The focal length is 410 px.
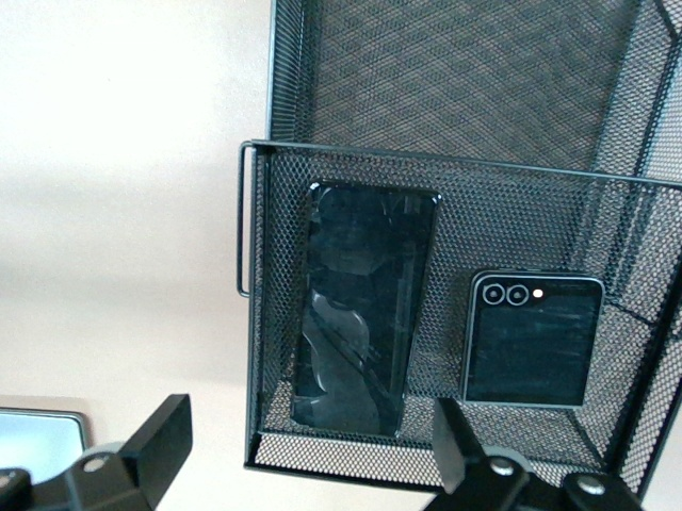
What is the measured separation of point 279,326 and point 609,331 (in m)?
0.211

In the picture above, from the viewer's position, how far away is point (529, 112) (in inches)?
13.03

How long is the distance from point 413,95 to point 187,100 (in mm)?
189

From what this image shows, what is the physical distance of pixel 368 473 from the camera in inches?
10.04

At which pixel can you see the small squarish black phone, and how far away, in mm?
(532,339), 233 mm

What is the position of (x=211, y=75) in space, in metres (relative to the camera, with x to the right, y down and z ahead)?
(-0.109, -0.150, 0.337)

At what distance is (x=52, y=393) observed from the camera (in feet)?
1.424

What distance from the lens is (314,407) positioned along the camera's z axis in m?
0.270

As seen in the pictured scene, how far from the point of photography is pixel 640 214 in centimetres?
24.4

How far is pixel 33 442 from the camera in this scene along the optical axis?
17.53 inches

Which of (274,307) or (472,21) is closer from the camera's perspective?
(274,307)

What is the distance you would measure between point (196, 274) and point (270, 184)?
0.630ft

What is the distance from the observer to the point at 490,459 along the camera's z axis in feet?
0.358

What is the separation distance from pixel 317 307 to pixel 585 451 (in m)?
0.215

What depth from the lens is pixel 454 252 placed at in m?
0.238

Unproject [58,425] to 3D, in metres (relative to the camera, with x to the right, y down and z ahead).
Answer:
(-0.305, 0.180, 0.436)

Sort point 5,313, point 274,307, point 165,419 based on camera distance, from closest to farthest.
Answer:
1. point 165,419
2. point 274,307
3. point 5,313

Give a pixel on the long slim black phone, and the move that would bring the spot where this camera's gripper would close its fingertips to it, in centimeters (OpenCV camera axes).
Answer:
(361, 309), offset (2.2, -2.9, 8.1)

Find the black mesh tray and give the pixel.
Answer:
(427,160)

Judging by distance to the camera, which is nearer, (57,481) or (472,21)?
(57,481)
